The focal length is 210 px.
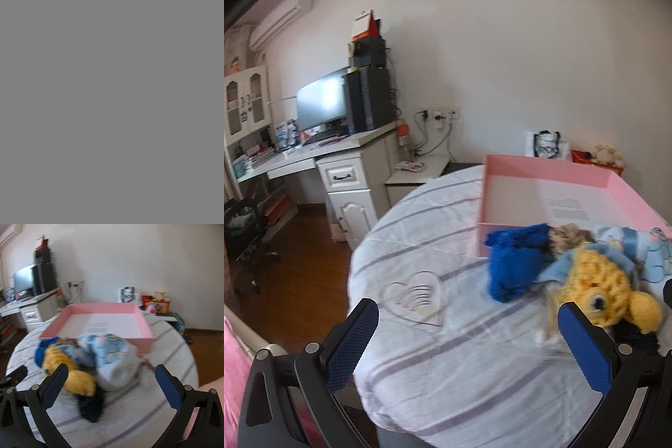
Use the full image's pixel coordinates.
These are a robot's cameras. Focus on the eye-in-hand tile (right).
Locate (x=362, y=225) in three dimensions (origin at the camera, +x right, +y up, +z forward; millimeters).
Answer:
(-549, 0, 1325)

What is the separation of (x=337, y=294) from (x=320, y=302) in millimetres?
128

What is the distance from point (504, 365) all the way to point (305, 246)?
191.2cm

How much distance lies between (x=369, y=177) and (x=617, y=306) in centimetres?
119.9

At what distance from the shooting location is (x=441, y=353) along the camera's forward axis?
162 millimetres

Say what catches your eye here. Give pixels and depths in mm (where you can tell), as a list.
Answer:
- desk [304, 155]: 1093 mm
- shallow tray [628, 198]: 307 mm
- round table [432, 345]: 169 mm
- knitted cloth [511, 262]: 188 mm
- blanket [656, 252]
- yellow crocheted toy [604, 293]: 129 mm

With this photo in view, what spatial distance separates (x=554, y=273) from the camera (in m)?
0.177

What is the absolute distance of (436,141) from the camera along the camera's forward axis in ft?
4.987

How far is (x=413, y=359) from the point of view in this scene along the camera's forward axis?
15.9 centimetres

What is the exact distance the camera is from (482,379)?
13.9 centimetres

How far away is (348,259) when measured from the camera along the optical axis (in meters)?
1.393

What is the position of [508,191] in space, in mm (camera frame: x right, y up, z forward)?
(104, 58, 373)

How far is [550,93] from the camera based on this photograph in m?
1.163

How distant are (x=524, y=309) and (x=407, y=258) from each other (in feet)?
0.468

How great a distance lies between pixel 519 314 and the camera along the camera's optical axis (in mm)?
182

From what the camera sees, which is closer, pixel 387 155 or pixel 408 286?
pixel 408 286

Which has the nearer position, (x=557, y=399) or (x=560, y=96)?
(x=557, y=399)

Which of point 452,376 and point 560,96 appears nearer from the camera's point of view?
point 452,376
